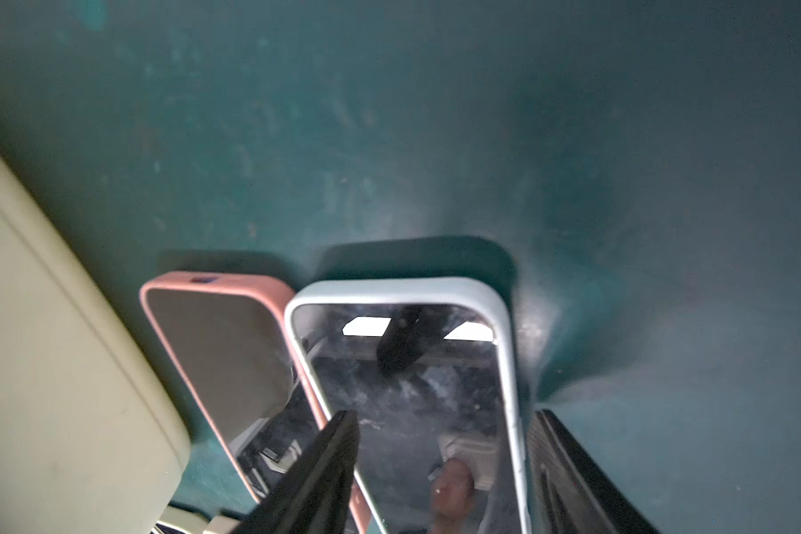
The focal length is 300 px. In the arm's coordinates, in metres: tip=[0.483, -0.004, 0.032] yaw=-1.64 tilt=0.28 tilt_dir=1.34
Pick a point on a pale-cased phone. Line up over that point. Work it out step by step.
Pale-cased phone: at (406, 369)
Spot straight below the gripper: (443, 411)
Error right in the picture ~ -0.013 m
Error up in the picture ~ 0.015 m
Picture right, in the arm's axes = (cos(yaw), sin(yaw)) = (cos(-1.64), sin(-1.64)) = (-0.069, -0.998)
Picture up, in the arm's axes = (-sin(yaw), cos(yaw)) = (0.998, -0.069)
Move = error right * picture right + error up * picture up = -0.013 * (-0.069, -0.998) + 0.015 * (0.998, -0.069) = (0.016, 0.012) m
New position = tip + move = (0.483, -0.004) + (0.016, 0.012) = (0.499, 0.008) m
Length of the move = sqrt(0.016**2 + 0.012**2) = 0.02000 m
Lined up to begin with (within 0.02 m)? 0.02000 >= 0.02, so no
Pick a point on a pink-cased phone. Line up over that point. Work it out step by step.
Pink-cased phone: at (222, 350)
Spot straight below the gripper: (443, 411)
Error right in the picture ~ -0.096 m
Error up in the picture ~ 0.001 m
Picture right, in the arm's axes = (cos(yaw), sin(yaw)) = (cos(-1.64), sin(-1.64)) = (-0.069, -0.998)
Picture up, in the arm's axes = (-sin(yaw), cos(yaw)) = (0.998, -0.069)
Move = error right * picture right + error up * picture up = -0.096 * (-0.069, -0.998) + 0.001 * (0.998, -0.069) = (0.008, 0.096) m
New position = tip + move = (0.483, -0.004) + (0.008, 0.096) = (0.491, 0.092) m
Length of the move = sqrt(0.008**2 + 0.096**2) = 0.096 m
Lined up to begin with (within 0.02 m)? 0.096 >= 0.02, so no
